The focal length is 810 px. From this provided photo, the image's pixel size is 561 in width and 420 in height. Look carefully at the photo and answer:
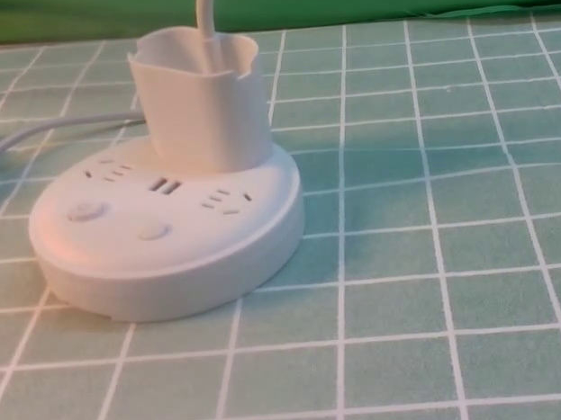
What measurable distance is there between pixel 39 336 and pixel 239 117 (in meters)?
0.137

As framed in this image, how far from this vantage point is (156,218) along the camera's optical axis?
0.397 m

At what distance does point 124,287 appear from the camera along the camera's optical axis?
37.4 centimetres

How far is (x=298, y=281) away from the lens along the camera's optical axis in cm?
39.2

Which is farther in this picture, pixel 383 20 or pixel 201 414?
pixel 383 20

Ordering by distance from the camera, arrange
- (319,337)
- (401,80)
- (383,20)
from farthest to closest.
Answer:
(383,20) > (401,80) > (319,337)

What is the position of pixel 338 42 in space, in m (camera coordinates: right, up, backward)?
(0.043, 0.128, -0.616)

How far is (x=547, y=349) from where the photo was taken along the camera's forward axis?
1.089 ft

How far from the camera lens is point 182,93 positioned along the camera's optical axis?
1.328 ft

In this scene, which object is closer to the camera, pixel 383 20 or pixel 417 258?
pixel 417 258

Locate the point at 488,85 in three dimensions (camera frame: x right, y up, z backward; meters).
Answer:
(0.138, 0.083, -0.529)

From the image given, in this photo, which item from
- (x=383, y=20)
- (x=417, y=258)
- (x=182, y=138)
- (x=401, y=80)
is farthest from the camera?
(x=383, y=20)

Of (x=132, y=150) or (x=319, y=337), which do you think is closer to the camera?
(x=319, y=337)

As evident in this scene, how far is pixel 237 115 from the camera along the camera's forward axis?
405 millimetres

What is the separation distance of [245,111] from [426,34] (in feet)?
0.829

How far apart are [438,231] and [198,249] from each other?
0.396ft

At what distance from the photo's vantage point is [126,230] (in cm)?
39.2

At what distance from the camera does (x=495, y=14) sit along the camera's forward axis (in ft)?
2.029

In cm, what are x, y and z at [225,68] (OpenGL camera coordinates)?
(-2.8, 7.2, -42.1)

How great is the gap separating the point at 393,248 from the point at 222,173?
0.095 m

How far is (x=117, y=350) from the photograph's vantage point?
37.3 centimetres

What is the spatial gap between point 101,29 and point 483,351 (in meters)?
0.457

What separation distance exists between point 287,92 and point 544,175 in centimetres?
19.6
